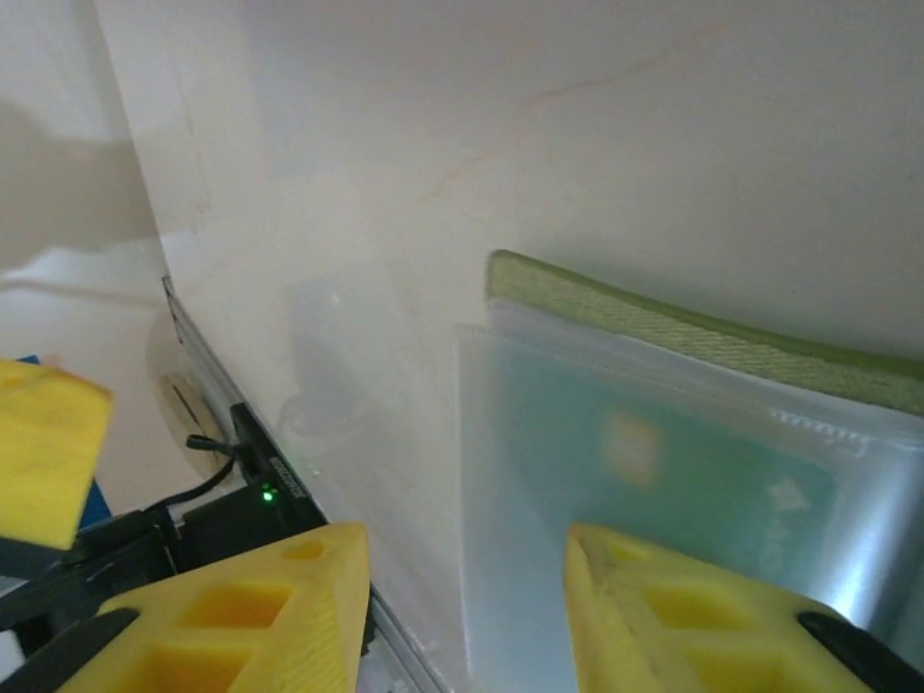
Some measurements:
Prompt: Keeping the gripper still, would the card holder located at column 693, row 332 need to go left to be in line with it? Reply YES or NO.
Response: YES

Prompt: From the gripper, is the credit card located at column 679, row 455 toward the left or right edge of the image?
Response: Right

Prompt: Looking at the frame, which way is the card holder located at column 693, row 332 from the credit card located at column 679, row 455, up or down?
Response: Up

